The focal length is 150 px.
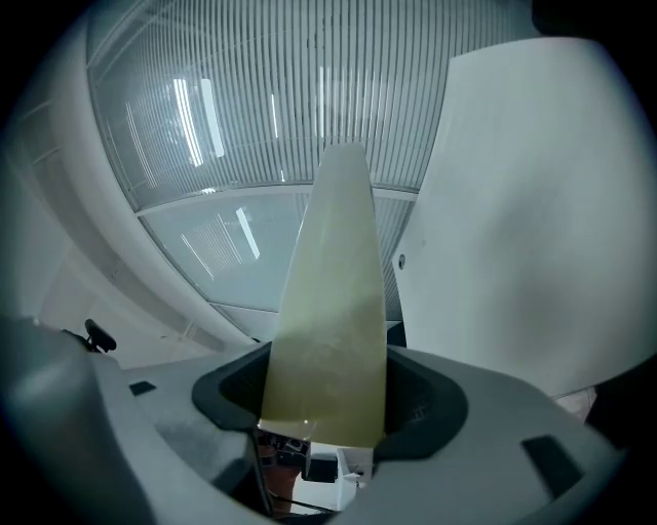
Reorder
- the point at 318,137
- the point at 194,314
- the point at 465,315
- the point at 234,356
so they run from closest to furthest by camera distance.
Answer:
the point at 234,356 → the point at 465,315 → the point at 318,137 → the point at 194,314

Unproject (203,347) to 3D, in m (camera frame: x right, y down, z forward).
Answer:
(-2.336, 1.530, 2.198)

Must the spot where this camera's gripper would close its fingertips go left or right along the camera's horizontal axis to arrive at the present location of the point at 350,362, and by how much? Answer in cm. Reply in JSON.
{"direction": "right", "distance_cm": 1.8}

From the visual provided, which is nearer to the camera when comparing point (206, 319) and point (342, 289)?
point (342, 289)

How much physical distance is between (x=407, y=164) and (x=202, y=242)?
43.47 inches

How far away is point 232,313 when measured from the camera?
155.0 cm

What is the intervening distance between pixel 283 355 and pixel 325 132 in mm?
563

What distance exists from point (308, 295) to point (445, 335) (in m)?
0.39

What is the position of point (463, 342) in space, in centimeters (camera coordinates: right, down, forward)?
(27.6, 16.3, 24.2)

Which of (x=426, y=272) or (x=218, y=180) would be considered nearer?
(x=426, y=272)

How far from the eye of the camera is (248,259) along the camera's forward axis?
34.27 inches

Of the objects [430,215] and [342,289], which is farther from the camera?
[430,215]

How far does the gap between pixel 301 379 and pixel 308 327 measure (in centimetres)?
3.0

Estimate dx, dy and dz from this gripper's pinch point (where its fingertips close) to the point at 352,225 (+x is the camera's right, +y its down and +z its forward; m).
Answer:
(0.025, -0.084, 0.013)

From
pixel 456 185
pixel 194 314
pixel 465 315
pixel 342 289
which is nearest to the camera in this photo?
pixel 342 289

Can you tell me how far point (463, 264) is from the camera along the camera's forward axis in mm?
279

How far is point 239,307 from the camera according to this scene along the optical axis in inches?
54.35

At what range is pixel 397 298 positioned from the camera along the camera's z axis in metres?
1.05

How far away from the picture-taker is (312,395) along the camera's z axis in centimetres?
6.9

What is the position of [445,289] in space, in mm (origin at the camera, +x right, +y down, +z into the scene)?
(291, 64, 338)

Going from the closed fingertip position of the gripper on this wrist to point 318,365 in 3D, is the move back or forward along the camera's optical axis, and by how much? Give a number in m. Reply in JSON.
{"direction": "back", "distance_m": 0.029}

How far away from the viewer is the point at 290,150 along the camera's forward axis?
1.446ft

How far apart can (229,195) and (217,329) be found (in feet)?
8.22

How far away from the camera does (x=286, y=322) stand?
0.303 feet

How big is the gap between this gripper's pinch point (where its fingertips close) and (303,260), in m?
0.06

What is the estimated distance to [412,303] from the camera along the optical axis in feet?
1.68

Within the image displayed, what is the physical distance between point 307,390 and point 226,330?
9.057 ft
